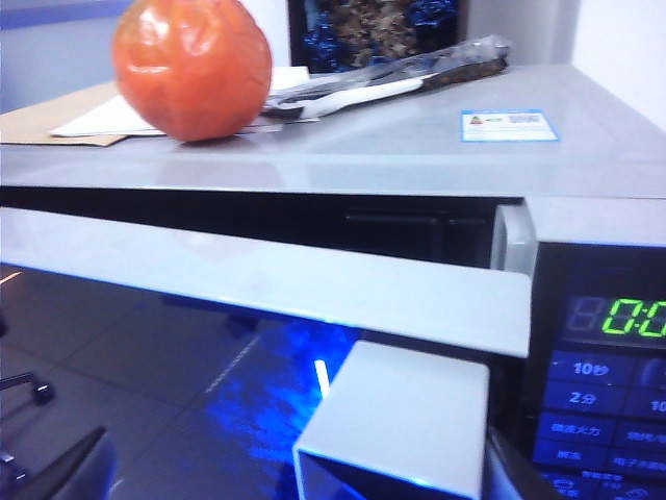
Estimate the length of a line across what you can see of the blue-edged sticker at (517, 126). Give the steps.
Real span ≈ 4.7 cm
Opposite edges: (461, 126), (549, 126)
Span in pixels = 549 - 461 = 88 px
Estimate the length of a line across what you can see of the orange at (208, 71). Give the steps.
Real span ≈ 7.8 cm
Opposite edges: (113, 71), (273, 71)
Span in pixels = 273 - 113 = 160 px
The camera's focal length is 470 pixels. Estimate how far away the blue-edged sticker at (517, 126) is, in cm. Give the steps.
Distance = focal length × real span / span in pixels = 470 × 4.7 / 88 = 25.1 cm
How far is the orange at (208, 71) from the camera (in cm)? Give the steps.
Distance = focal length × real span / span in pixels = 470 × 7.8 / 160 = 22.9 cm
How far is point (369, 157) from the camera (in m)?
0.235
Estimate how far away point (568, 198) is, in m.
0.181
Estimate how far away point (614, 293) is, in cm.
15.6
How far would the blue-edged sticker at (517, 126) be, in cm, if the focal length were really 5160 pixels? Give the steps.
Distance = focal length × real span / span in pixels = 5160 × 4.7 / 88 = 275.6 cm
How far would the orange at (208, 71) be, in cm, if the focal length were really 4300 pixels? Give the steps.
Distance = focal length × real span / span in pixels = 4300 × 7.8 / 160 = 209.6 cm
